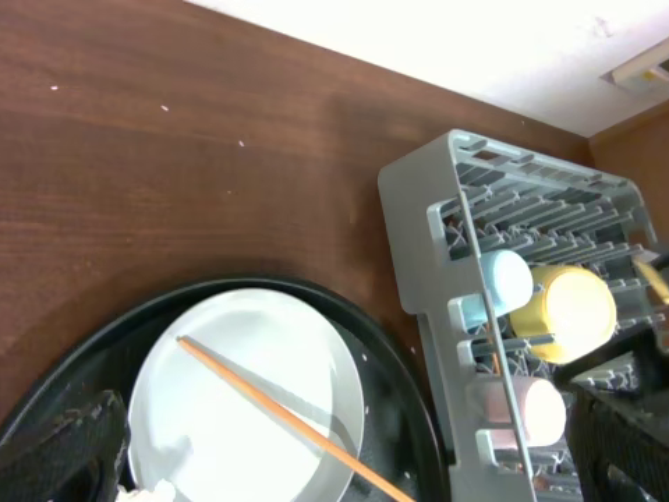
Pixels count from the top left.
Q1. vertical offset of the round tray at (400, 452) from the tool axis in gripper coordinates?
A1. Move the gripper 28.1 centimetres down.

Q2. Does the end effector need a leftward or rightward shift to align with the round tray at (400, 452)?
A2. Right!

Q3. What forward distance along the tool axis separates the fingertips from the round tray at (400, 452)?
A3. 22.5 centimetres or so.

